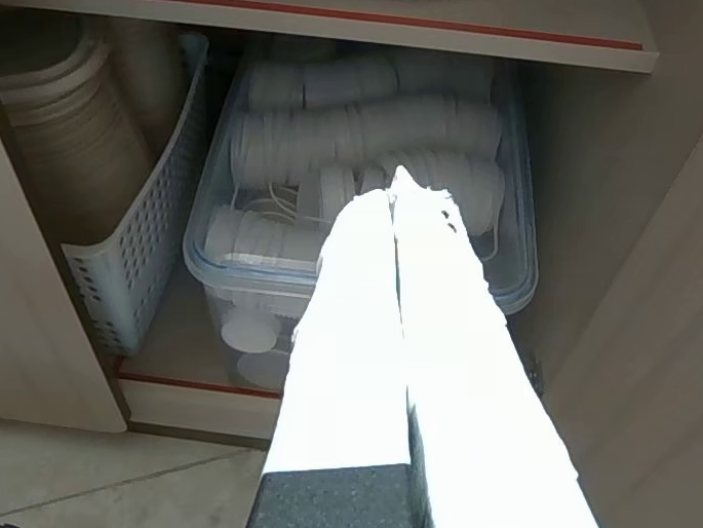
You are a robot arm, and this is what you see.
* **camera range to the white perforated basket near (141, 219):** 63.7 centimetres
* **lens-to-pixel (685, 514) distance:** 35.8 centimetres
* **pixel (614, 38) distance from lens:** 43.1 centimetres
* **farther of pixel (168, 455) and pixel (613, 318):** Pixel (168, 455)
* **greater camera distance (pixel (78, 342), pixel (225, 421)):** Pixel (225, 421)
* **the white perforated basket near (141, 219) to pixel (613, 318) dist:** 43.2 centimetres
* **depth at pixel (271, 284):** 54.5 centimetres
